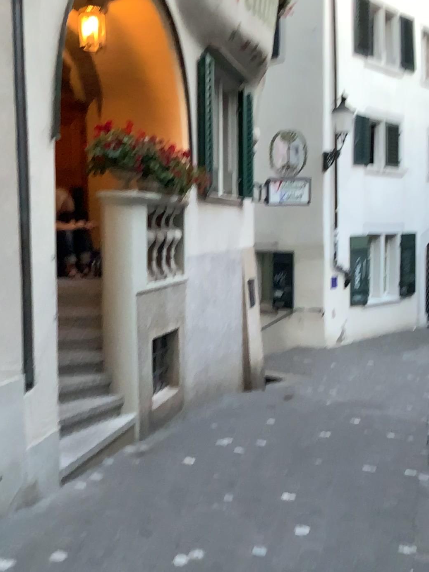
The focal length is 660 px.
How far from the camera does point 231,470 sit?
4.94 meters

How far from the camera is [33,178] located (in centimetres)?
414

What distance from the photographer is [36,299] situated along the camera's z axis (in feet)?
13.9

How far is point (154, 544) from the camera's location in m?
3.68

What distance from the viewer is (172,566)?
3.40m

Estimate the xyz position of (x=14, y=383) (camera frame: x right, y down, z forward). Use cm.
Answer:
(-123, 59, 403)

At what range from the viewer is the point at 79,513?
4.07m

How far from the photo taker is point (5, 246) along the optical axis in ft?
12.8

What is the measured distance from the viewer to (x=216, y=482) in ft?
15.4

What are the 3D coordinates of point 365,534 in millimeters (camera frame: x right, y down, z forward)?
(901, 1493, 4036)

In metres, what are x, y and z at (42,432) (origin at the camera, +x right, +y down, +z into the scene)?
(-1.14, 0.97, 4.37)

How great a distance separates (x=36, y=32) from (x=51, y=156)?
2.60 ft

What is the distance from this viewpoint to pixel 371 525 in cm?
416
